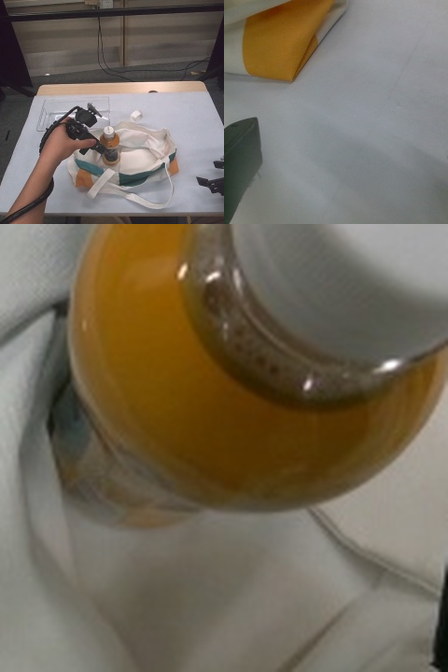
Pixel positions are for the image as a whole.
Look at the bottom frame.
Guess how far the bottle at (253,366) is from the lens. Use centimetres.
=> 8.9 centimetres.
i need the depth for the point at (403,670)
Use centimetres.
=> 17.1 centimetres.
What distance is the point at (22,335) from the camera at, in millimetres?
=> 146 millimetres.
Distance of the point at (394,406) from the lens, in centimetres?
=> 10.2 centimetres.
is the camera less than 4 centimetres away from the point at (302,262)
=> Nope.
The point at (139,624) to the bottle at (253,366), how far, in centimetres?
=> 14.6 centimetres.
